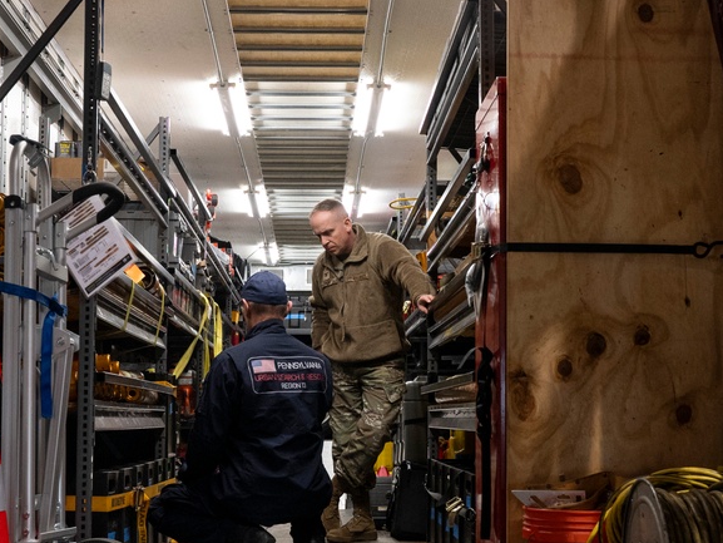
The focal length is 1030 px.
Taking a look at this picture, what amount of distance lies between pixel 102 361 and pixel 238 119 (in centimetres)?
487

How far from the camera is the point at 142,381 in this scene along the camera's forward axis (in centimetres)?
524

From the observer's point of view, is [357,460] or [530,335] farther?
[357,460]

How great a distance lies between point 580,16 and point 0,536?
8.38ft

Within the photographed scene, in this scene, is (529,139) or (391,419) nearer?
(529,139)

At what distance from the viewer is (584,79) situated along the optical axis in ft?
12.0

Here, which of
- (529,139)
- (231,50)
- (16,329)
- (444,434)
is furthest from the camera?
(231,50)

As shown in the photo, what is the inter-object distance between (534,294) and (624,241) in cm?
37

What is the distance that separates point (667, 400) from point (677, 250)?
1.70 ft

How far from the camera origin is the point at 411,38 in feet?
23.9

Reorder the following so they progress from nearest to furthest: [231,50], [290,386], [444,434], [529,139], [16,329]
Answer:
[16,329], [529,139], [290,386], [444,434], [231,50]

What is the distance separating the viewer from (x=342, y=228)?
21.1 feet

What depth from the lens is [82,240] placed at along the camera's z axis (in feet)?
12.0

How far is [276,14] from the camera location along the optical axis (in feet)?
22.1

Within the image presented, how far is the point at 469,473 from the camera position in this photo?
4.54 metres

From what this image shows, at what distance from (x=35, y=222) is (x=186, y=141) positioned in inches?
272

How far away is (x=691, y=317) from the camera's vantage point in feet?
11.8

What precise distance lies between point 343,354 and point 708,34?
322 centimetres

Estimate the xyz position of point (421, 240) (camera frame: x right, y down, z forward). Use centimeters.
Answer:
(47, -24, 818)

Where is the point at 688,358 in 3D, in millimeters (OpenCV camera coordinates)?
(1111, 296, 3577)

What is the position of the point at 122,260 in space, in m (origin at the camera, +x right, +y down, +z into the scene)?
(-0.87, -0.04, 3.73)

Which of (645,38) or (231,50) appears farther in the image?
(231,50)

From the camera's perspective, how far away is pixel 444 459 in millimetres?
5742
